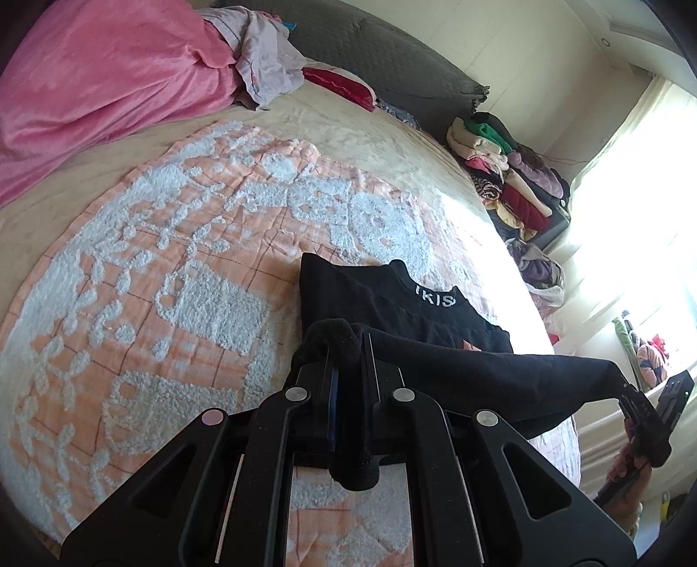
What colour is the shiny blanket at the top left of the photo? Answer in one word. Pink
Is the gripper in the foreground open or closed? The gripper is closed on some fabric.
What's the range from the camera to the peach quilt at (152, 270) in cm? 21.1 cm.
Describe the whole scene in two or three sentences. A black garment with white lettering lies on a peach and white patterned cover spread over a bed. A black gripper in the foreground holds part of the garment, while a second hand-held gripper at the right holds another part. Behind the bed are a dark padded headboard, a pile of folded fabrics and a bright curtained window.
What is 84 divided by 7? 84 divided by 7 is 12.
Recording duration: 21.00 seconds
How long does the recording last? The recording lasts 21.00 seconds.
